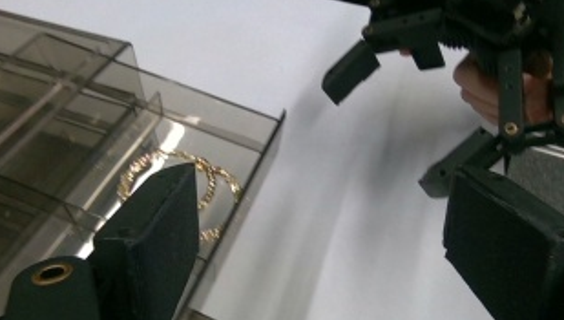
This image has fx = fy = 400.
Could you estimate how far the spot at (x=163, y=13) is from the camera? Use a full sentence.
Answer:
Judging by eye, the spot at (x=163, y=13) is 0.402 m from the camera.
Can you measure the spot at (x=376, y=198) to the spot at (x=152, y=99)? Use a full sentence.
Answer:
Going straight from the spot at (x=376, y=198) to the spot at (x=152, y=99) covers 0.162 m.
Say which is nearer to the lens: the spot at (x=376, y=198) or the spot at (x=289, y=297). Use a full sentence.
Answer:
In this photo, of the spot at (x=376, y=198) and the spot at (x=289, y=297), the one closer to the camera is the spot at (x=289, y=297).
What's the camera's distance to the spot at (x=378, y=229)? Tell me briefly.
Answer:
The spot at (x=378, y=229) is at a depth of 0.262 m.
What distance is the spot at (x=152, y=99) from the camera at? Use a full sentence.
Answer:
The image puts the spot at (x=152, y=99) at a depth of 0.209 m.
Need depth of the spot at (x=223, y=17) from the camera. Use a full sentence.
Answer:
Relative to the camera, the spot at (x=223, y=17) sits at a depth of 0.404 m.
